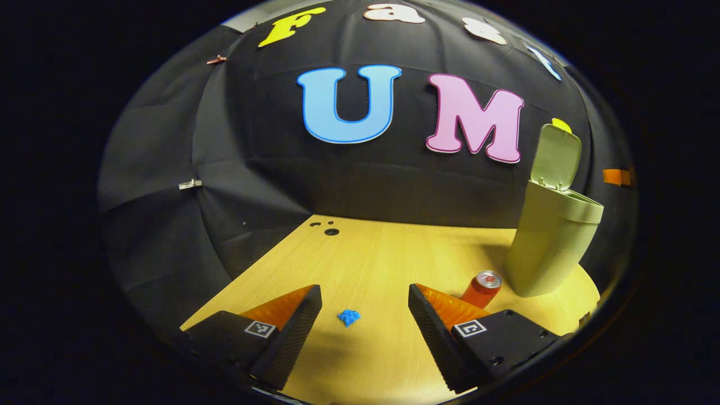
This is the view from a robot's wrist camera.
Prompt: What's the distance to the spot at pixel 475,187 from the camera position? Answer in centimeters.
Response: 54.0 cm.

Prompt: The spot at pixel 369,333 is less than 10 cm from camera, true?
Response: Nope.

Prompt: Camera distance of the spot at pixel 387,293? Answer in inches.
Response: 13.7 in.

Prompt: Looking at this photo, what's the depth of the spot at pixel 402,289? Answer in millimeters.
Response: 360 mm.

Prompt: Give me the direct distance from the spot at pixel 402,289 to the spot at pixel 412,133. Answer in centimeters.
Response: 49.8 cm.

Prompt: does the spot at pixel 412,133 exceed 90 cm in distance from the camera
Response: Nope.

